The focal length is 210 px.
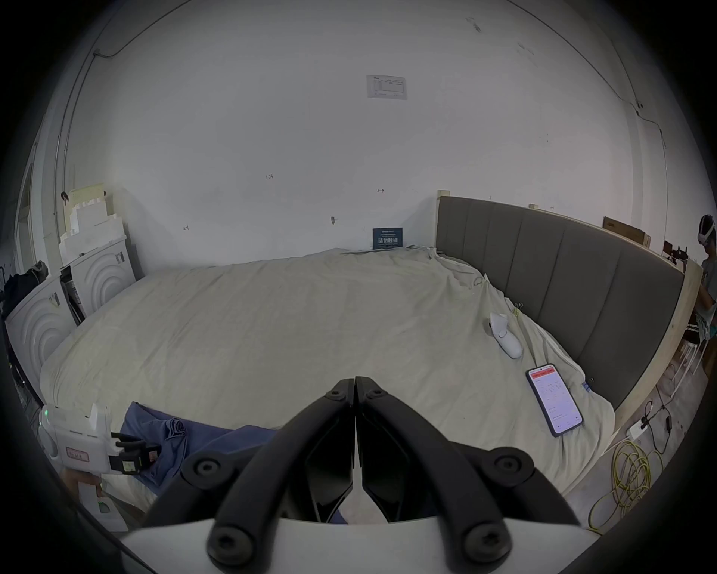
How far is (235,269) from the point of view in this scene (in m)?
0.992

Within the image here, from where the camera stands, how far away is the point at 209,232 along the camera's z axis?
42.66 inches

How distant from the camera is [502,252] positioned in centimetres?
57.5

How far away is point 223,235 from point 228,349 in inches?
37.43

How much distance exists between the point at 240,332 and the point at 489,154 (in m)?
1.582

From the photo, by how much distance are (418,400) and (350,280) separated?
517 mm

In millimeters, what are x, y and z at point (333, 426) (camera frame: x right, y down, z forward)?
(-9, 52, 68)

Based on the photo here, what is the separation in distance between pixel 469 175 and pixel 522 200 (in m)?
0.511

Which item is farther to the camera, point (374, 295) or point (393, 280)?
point (393, 280)

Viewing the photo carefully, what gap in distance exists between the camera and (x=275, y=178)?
100.9 centimetres

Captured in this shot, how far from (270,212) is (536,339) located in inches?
50.73

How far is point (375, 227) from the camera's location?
1.182 metres

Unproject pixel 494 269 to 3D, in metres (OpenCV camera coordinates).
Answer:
(0.456, -0.059, 0.618)

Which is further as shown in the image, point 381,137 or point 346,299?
point 381,137

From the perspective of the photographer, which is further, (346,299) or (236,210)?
(236,210)

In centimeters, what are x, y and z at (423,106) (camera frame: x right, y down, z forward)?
(36.8, -103.1, 88.1)

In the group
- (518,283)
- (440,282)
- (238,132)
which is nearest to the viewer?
(518,283)

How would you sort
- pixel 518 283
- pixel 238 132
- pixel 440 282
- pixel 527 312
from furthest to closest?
pixel 238 132
pixel 440 282
pixel 518 283
pixel 527 312

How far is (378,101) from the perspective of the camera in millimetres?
862

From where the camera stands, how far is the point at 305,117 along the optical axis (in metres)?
0.878

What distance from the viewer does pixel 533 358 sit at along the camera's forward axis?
1.184ft

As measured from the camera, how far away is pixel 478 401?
1.019 ft

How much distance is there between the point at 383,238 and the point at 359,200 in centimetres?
25.9
